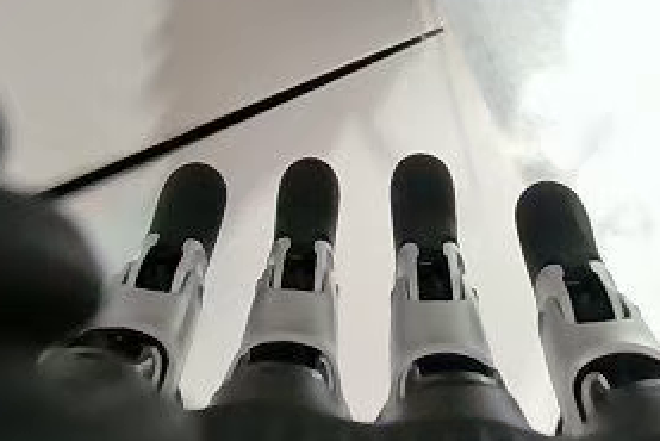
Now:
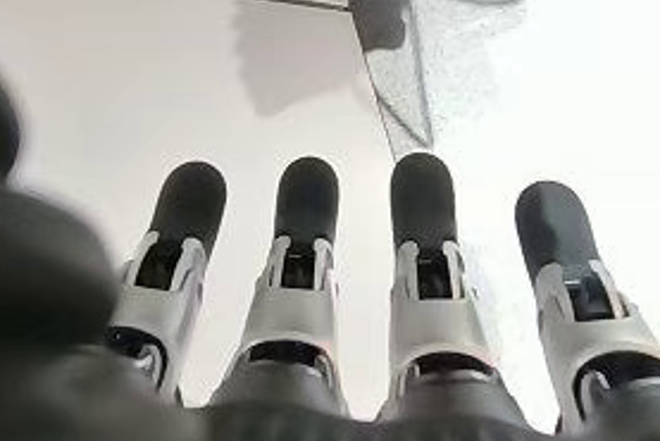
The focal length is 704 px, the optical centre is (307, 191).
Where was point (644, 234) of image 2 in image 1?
out of view
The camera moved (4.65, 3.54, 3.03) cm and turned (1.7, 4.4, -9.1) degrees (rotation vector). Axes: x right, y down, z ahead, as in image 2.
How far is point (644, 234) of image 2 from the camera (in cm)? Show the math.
In image 1: out of view, so can't triangulate
Estimated depth ≈ 54.2 cm
